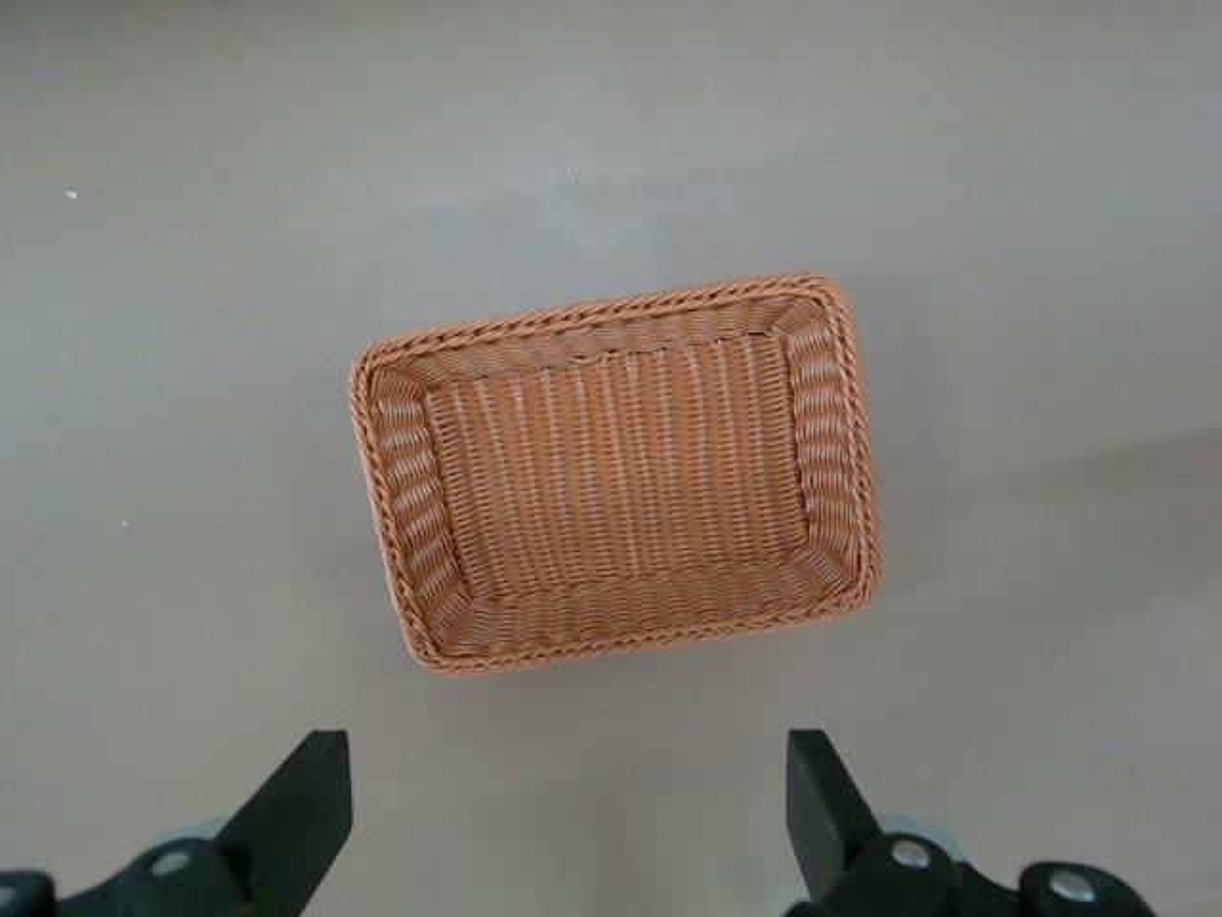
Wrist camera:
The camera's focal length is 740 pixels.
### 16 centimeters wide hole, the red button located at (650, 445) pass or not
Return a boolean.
Red button not found

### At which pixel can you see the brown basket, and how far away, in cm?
(854, 440), 50.3 centimeters

